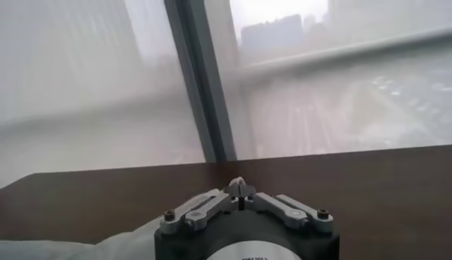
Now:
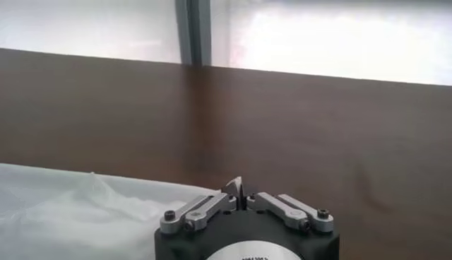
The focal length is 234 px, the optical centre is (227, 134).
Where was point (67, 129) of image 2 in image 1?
out of view
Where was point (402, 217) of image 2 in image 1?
out of view
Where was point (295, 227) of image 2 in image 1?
on the gripper
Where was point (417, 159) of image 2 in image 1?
out of view
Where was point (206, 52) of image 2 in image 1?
[227, 140]
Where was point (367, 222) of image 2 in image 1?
out of view
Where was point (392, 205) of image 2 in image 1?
out of view
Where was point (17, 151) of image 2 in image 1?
out of view
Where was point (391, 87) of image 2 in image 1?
out of view
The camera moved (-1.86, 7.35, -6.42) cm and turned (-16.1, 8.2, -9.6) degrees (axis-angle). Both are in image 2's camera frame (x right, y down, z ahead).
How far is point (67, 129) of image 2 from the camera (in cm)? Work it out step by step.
Match in image 1: out of view, so can't triangulate
Depth by eye ≈ 34.3 cm
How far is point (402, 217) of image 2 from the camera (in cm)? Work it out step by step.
Match in image 1: out of view, so can't triangulate
Depth by eye ≈ 22.5 cm
